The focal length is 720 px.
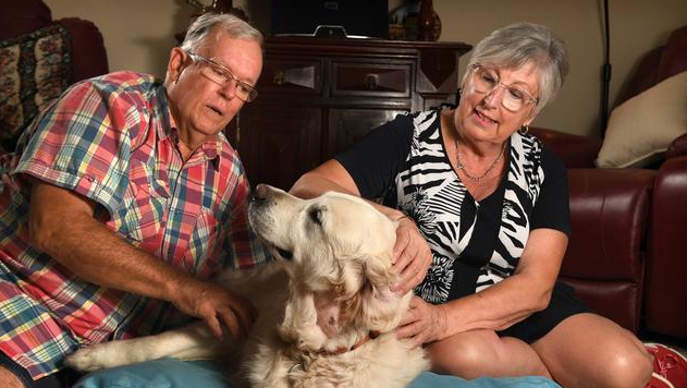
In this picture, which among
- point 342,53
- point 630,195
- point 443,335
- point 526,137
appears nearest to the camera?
point 443,335

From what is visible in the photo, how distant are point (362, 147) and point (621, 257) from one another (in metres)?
1.30

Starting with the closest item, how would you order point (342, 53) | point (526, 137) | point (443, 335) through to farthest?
point (443, 335) < point (526, 137) < point (342, 53)

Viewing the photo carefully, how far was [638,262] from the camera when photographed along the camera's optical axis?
2.65 metres

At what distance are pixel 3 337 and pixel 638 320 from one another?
219cm

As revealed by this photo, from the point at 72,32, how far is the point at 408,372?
219 cm

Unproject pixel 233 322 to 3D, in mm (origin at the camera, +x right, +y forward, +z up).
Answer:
(-221, 1453, -257)

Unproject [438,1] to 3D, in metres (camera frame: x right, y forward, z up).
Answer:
(0.53, 4.09, 1.08)

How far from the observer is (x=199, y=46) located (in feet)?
5.53

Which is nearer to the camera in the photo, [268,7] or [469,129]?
[469,129]

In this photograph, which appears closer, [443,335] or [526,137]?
[443,335]

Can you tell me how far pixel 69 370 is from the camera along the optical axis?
5.21ft

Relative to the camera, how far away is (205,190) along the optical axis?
1753 mm

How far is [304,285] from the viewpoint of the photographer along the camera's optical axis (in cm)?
144

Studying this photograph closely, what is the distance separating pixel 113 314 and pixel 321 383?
52cm

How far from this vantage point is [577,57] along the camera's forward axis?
13.5ft

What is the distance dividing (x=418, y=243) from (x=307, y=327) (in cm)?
28

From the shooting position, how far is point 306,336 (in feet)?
4.67

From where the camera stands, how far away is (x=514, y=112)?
72.9 inches

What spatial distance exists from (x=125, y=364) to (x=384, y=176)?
30.3 inches

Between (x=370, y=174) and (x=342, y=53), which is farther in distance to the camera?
(x=342, y=53)

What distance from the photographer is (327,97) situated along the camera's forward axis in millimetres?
3541

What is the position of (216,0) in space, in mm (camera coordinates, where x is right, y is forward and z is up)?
(-647, 3676, 981)
